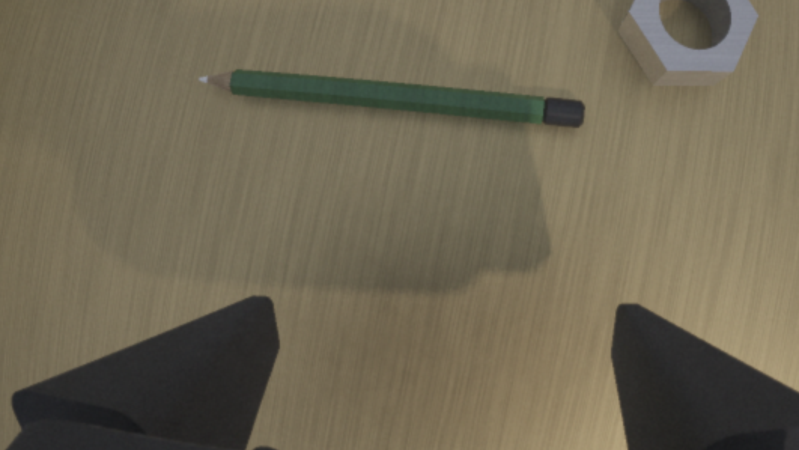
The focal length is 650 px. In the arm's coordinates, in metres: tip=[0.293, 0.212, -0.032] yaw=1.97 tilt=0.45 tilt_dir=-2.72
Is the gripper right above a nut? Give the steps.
Nut: pixel (710, 0)
Going straight down, the gripper lands at: (452, 312)
Offset right in the picture ≈ 0.073 m
Offset up in the picture ≈ 0.085 m
Picture right, in the arm's axes = (cos(yaw), sin(yaw)) = (cos(1.97), sin(1.97)) = (-0.389, 0.921)
Picture up, in the arm's axes = (-sin(yaw), cos(yaw)) = (-0.921, -0.389)
Move = offset right × picture right + offset up × picture up = 0.073 × (-0.389, 0.921) + 0.085 × (-0.921, -0.389) = (-0.107, 0.034) m
New position = tip + move = (0.293, 0.212) + (-0.107, 0.034) = (0.186, 0.246) m
Distance to move = √((-0.107)² + 0.034²) = 0.112 m
Lined up (within 0.02 m)? 0.112 ≥ 0.02, so no
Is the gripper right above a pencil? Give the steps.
Pencil: pixel (402, 97)
Going straight down, the gripper lands at: (452, 312)
Offset right in the picture ≈ -0.014 m
Offset up in the picture ≈ 0.058 m
Picture right, in the arm's axes = (cos(yaw), sin(yaw)) = (cos(1.97), sin(1.97)) = (-0.389, 0.921)
Picture up, in the arm's axes = (-sin(yaw), cos(yaw)) = (-0.921, -0.389)
Move = offset right × picture right + offset up × picture up = -0.014 × (-0.389, 0.921) + 0.058 × (-0.921, -0.389) = (-0.048, -0.035) m
New position = tip + move = (0.293, 0.212) + (-0.048, -0.035) = (0.245, 0.177) m
Distance to move = √((-0.048)² + (-0.035)²) = 0.059 m
Lined up (within 0.02 m)? 0.059 ≥ 0.02, so no
